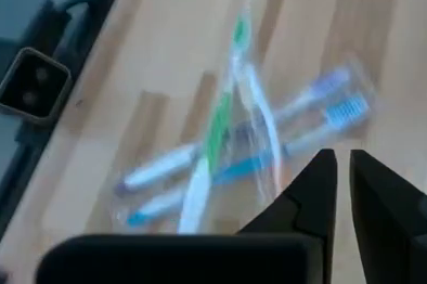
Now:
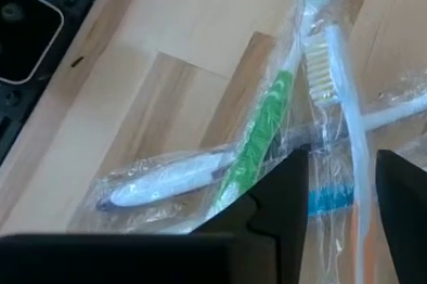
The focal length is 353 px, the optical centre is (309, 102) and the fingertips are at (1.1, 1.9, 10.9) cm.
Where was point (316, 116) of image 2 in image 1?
[247, 115]
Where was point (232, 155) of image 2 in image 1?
[201, 143]
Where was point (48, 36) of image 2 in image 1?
[60, 87]
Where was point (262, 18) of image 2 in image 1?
[208, 62]
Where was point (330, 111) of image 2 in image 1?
[254, 111]
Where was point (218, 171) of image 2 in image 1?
[193, 154]
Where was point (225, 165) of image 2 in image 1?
[198, 149]
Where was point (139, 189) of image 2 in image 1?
[143, 174]
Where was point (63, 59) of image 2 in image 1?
[68, 102]
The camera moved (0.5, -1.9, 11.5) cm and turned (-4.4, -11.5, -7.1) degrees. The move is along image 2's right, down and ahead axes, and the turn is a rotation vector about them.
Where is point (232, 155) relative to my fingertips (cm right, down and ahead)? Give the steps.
Match in image 1: (201, 143)
Lens distortion: small
Corrected for the turn = (201, 143) rotated by (4.4, 11.5, 7.1) degrees = (273, 106)
Shift in y = 106 - 155 = -49 px
Pixels from centre = 106 - 102 = 4 px
Depth = (focal length * move down - pixels from centre * move ahead) / shift = (353 * (-1.9) - 4 * 11.5) / (-49) = (-670.7 - 46) / (-49) = -716.7 / (-49) = 14.6 cm
Right of the camera = (x - centre x) * depth / focal length = (232 - 309) * 14.6 / 353 = -3.2 cm
Down from the camera = (y - centre y) * depth / focal length = (155 - 102) * 14.6 / 353 = 2.2 cm
Offset = (right, down, depth) - fingertips = (-3.2, 2.2, 14.6) - (1.1, 1.9, 10.9) = (-4.3, 0.3, 3.7) cm
Is that point where the fingertips would close? no
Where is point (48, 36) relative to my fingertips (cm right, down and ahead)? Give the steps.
Match in image 1: (60, 87)
Lens distortion: small
Corrected for the turn = (60, 87) rotated by (4.4, 11.5, 7.1) degrees = (157, 39)
Shift in x = 157 - 48 = 109 px
Pixels from centre = 157 - 309 = -152 px
Depth = (focal length * move right - pixels from centre * move ahead) / shift = (353 * 0.5 - (-152) * 11.5) / 109 = (176.5 - (-1748)) / 109 = 1924.5 / 109 = 17.7 cm
Right of the camera ~ -13.3 cm
Down from the camera ~ -3.4 cm
Offset = (right, down, depth) - fingertips = (-13.3, -3.4, 17.7) - (1.1, 1.9, 10.9) = (-14.4, -5.3, 6.8) cm
Is that point where the fingertips would close? no
